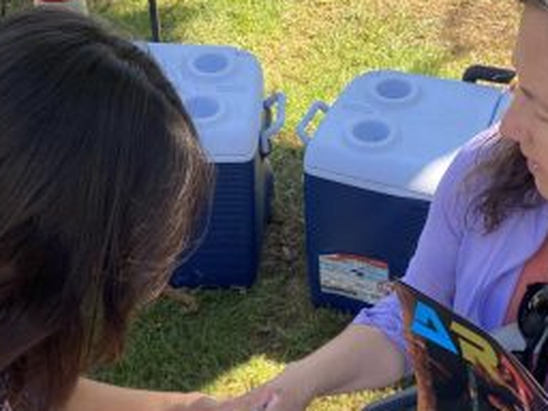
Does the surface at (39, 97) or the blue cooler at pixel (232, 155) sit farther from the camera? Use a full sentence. Between the blue cooler at pixel (232, 155) and the surface at (39, 97), the one that lies farther from the camera is the blue cooler at pixel (232, 155).
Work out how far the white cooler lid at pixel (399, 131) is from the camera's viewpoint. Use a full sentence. The white cooler lid at pixel (399, 131) is at a depth of 2.63 m.
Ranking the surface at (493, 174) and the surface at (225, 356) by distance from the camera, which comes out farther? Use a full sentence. In this photo, of the surface at (493, 174) and the surface at (225, 356), the more distant one is the surface at (225, 356).
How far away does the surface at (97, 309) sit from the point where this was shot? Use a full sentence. The surface at (97, 309) sits 1.77 m from the camera.
